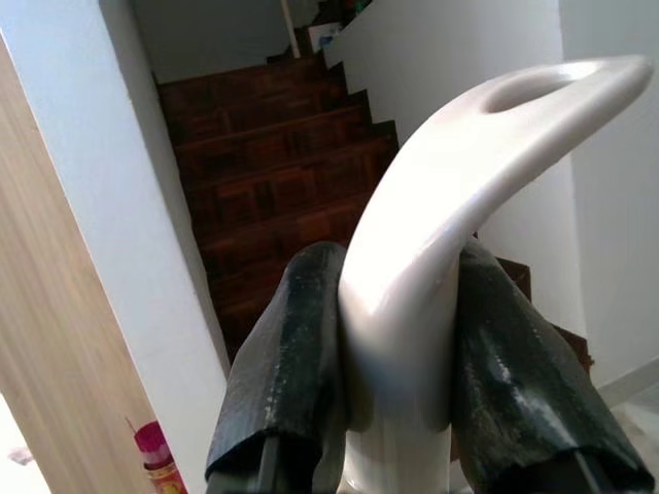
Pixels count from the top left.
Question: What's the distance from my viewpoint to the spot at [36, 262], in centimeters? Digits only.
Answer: 104.6

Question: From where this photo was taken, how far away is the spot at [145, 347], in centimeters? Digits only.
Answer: 73.0

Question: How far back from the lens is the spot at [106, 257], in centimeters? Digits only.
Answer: 68.2

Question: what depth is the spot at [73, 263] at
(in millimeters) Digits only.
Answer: 1068

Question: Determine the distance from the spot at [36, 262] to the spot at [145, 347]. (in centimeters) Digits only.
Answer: 53.6

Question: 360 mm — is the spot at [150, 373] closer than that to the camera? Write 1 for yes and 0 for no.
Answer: 0

